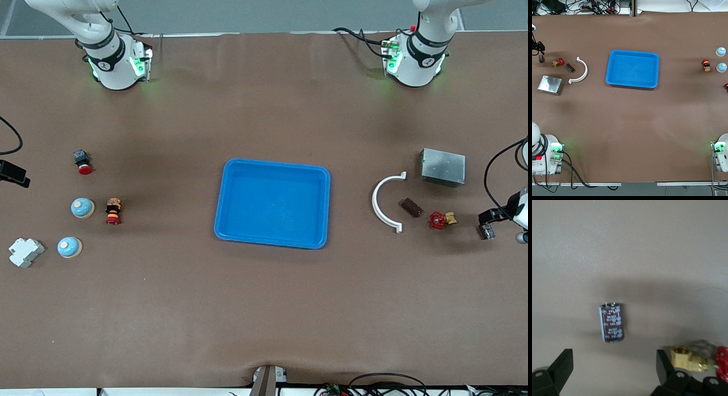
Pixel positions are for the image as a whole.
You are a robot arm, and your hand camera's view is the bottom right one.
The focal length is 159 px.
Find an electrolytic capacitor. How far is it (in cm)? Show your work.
Position in the image: (611, 322)
Opposite edges: (600, 323), (622, 321)
Size in pixels = √((622 - 600)² + (323 - 321)²) = 22 px
Physical size ≈ 2.8 cm
Depth = focal length × physical size / size in pixels = 159 × 2.8 / 22 = 20.2 cm
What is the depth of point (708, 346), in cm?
22.6
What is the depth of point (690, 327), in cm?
22.2
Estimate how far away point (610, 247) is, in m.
0.209
